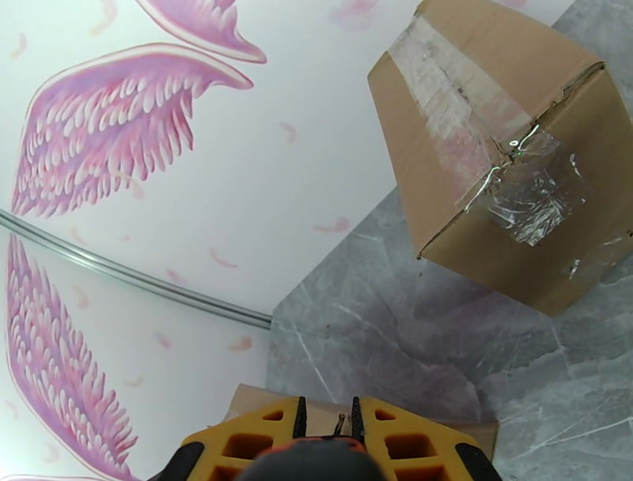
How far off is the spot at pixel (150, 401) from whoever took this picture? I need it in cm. 62.0
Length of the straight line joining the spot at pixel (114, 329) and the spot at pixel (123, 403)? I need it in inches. 7.2
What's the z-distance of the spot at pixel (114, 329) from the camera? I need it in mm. 664
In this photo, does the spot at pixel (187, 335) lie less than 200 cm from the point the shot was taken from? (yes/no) Yes.
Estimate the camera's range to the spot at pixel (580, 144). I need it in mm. 105
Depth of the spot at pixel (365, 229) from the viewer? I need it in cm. 55.7
